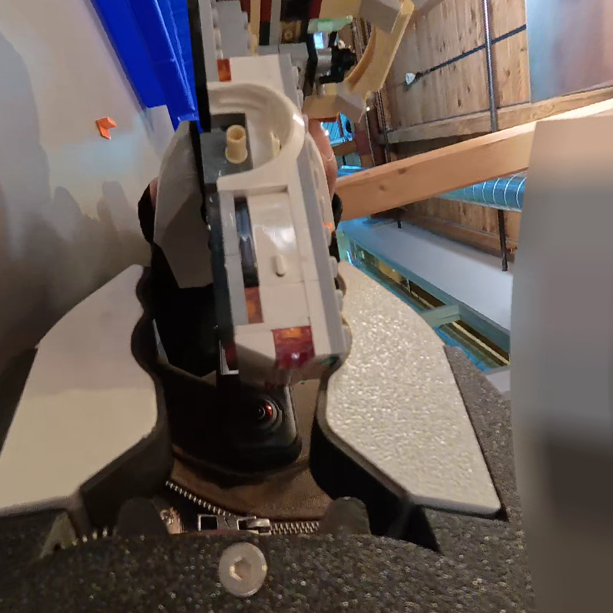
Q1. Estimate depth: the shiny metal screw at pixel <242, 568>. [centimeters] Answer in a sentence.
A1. The distance between the lens and the shiny metal screw at pixel <242, 568> is 5.3 centimeters.

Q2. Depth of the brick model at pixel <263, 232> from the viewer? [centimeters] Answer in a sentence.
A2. The brick model at pixel <263, 232> lies at roughly 8.9 centimeters from the camera.

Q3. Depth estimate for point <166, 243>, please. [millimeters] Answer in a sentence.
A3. Relative to the camera, point <166, 243> sits at a depth of 159 millimeters.

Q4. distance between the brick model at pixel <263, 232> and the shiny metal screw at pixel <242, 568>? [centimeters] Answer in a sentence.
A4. The vector from the brick model at pixel <263, 232> to the shiny metal screw at pixel <242, 568> has a length of 6.3 centimeters.

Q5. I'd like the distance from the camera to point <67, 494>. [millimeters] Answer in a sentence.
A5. From where the picture was taken, point <67, 494> is about 57 millimeters away.

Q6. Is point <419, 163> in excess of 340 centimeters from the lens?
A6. no

